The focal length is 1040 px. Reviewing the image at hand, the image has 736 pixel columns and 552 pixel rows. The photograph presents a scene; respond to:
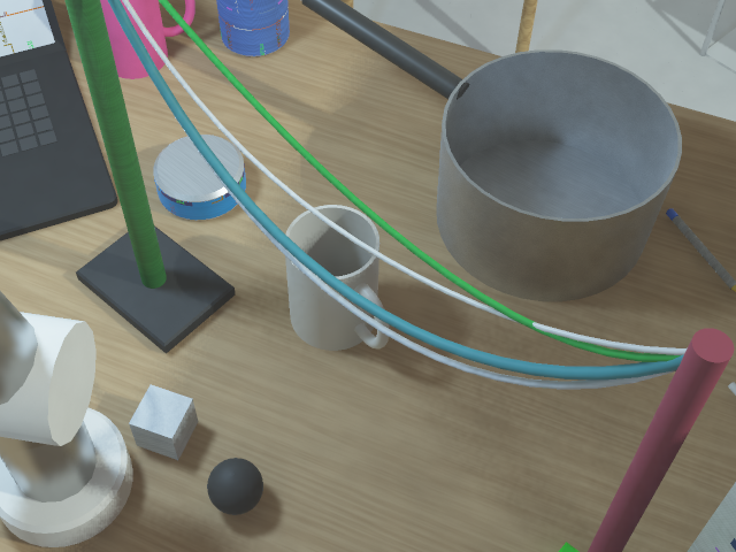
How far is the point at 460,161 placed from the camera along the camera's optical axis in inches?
39.58

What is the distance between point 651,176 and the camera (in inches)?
37.43

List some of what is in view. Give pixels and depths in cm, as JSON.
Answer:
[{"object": "can", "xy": [194, 179], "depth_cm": 95.3}, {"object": "mug", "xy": [339, 259], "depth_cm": 90.3}, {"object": "pen", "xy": [703, 251], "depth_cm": 94.8}]

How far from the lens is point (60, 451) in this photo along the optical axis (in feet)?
2.35

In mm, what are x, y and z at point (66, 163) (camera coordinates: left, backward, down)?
(292, -994, -108)

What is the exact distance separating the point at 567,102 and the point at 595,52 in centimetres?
148.8

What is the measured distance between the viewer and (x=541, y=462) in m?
0.83

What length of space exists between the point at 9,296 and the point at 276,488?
0.31m

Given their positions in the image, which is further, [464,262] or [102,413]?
[464,262]

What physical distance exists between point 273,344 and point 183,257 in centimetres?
11.8

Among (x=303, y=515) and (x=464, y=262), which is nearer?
(x=303, y=515)

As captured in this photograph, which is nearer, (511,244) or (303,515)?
(303,515)

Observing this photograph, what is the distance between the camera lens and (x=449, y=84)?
91.8cm

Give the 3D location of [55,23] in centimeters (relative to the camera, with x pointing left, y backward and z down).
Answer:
(32.7, -107.8, -26.5)

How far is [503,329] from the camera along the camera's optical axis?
903mm

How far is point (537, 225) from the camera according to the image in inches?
32.96

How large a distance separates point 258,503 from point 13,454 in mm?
195

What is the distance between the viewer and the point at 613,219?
83.3 cm
